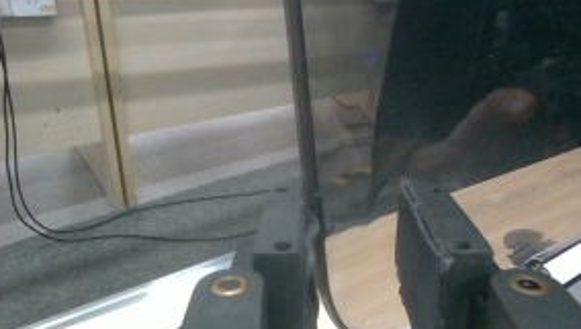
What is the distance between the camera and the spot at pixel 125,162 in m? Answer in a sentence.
In camera coordinates, the spot at pixel 125,162 has a depth of 1.33 metres.
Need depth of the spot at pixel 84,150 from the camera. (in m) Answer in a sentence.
Seen from the camera, the spot at pixel 84,150 lies at a depth of 1.46 metres.
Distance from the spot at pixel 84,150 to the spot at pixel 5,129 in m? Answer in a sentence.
The distance of the spot at pixel 5,129 from the spot at pixel 84,150 is about 0.38 metres.
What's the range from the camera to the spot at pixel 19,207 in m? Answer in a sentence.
The z-distance from the camera to the spot at pixel 19,207 is 1.35 metres.
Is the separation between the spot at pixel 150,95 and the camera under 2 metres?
Yes
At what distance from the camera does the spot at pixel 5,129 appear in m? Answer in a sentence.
Measured from the camera, the spot at pixel 5,129 is 1.08 metres away.
